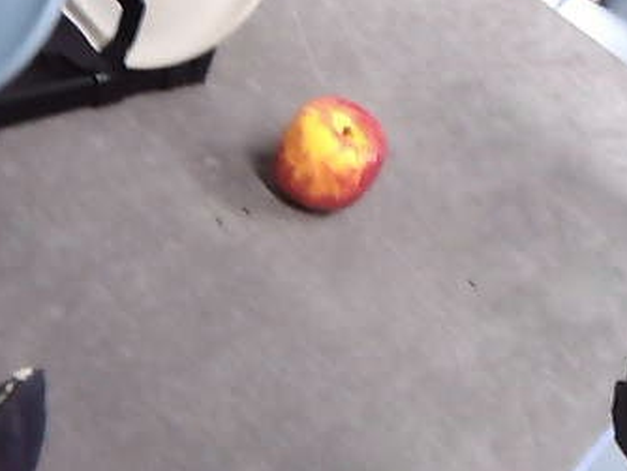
gap fingertips the apple (m) = 0.418
